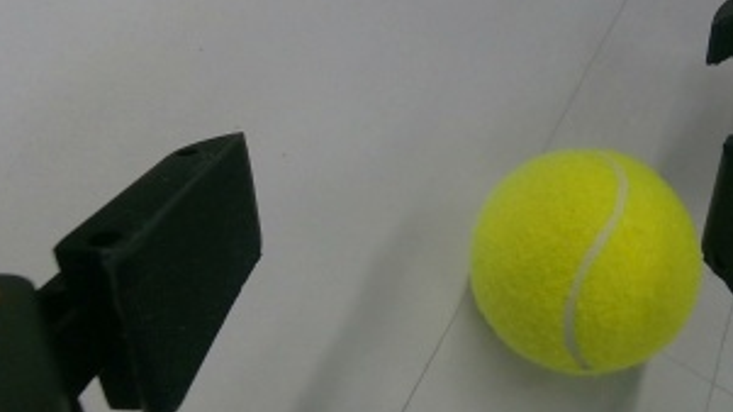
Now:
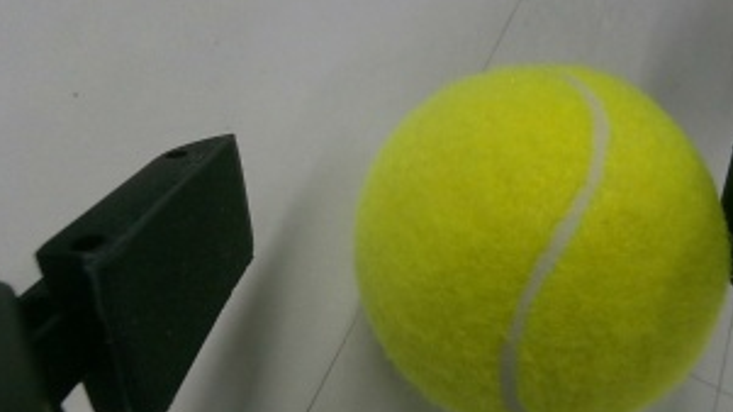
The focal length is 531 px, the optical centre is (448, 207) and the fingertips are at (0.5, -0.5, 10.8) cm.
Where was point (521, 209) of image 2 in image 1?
[578, 224]
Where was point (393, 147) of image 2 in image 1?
[500, 193]
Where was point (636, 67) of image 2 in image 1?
[654, 151]
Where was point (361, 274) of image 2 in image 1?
[479, 265]
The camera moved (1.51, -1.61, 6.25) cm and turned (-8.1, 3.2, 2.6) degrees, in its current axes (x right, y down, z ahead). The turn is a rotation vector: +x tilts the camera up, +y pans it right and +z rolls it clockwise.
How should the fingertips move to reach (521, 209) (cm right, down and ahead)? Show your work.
In image 1: (578, 224)
Lens distortion: small
Without the rotation = (578, 224) rotated by (8.1, -3.2, -2.6) degrees = (547, 144)
Disparity in y = 144 - 209 = -65 px
Pixels from centre = 144 - 207 = -63 px
Depth = (focal length · move down - pixels from centre · move ahead) / disparity = (531 · (-1.61) - (-63) · 6.25) / (-65) = (-854.91 - (-393.75)) / (-65) = -461.16 / (-65) = 7.1 cm
Right of the camera = (x - centre x) · depth / focal length = (521 - 448) · 7.1 / 531 = 1.0 cm
Down from the camera = (y - centre y) · depth / focal length = (209 - 207) · 7.1 / 531 = 0.0 cm
Offset = (right, down, depth) - fingertips = (1.0, 0.0, 7.1) - (0.5, -0.5, 10.8) = (0.5, 0.5, -3.7) cm
If I closed now, would that point be between the fingertips? maybe
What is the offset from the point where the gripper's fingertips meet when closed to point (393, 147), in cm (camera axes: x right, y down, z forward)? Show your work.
In image 1: (500, 193)
Lens distortion: small
Without the rotation = (500, 193) rotated by (8.1, -3.2, -2.6) degrees = (468, 116)
Disparity in x = 468 - 393 = 75 px
Pixels from centre = 468 - 448 = 20 px
Depth = (focal length · move right - pixels from centre · move ahead) / disparity = (531 · 1.51 - 20 · 6.25) / 75 = (801.81 - 125) / 75 = 676.81 / 75 = 9.0 cm
Right of the camera = (x - centre x) · depth / focal length = (393 - 448) · 9.0 / 531 = -0.9 cm
Down from the camera = (y - centre y) · depth / focal length = (147 - 207) · 9.0 / 531 = -1.0 cm
Offset = (right, down, depth) - fingertips = (-0.9, -1.0, 9.0) - (0.5, -0.5, 10.8) = (-1.4, -0.5, -1.8) cm
If I closed now, would that point be between the fingertips? maybe
